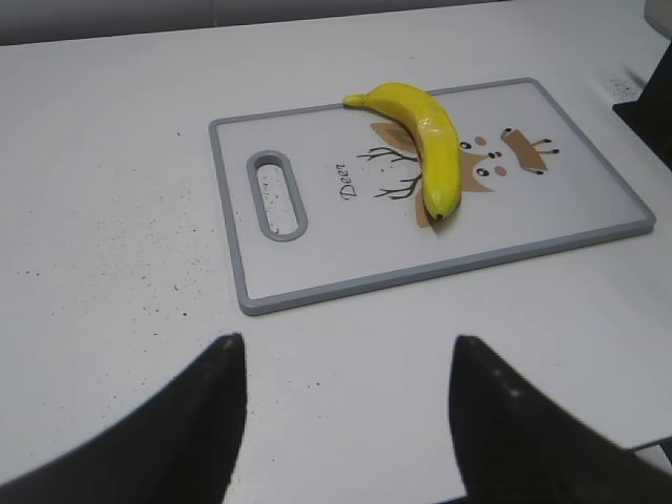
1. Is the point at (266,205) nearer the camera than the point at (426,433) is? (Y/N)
N
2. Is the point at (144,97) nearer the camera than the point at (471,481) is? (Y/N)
N
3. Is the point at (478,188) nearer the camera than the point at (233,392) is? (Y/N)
N
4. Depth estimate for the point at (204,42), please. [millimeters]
616
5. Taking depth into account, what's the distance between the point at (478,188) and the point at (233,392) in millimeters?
410
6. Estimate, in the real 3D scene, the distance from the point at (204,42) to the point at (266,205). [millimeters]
274
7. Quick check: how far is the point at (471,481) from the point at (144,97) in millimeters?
537
